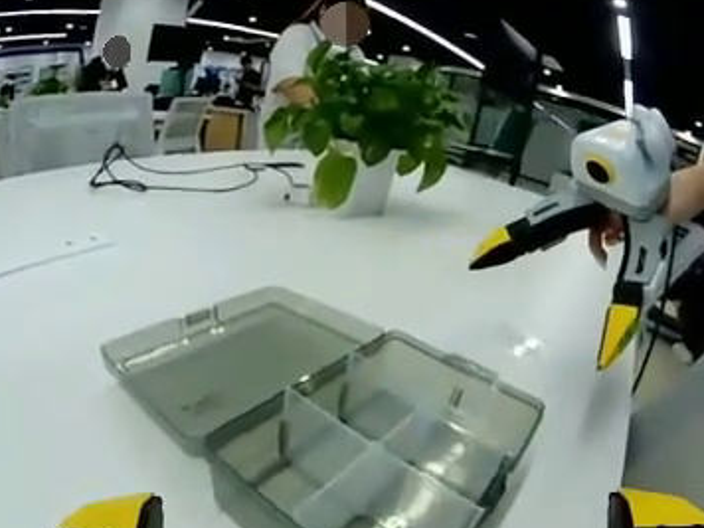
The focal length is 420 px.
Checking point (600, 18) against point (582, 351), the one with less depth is point (582, 351).
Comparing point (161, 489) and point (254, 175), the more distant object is point (254, 175).
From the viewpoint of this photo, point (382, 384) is 11 in away.
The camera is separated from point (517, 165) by 79 in.
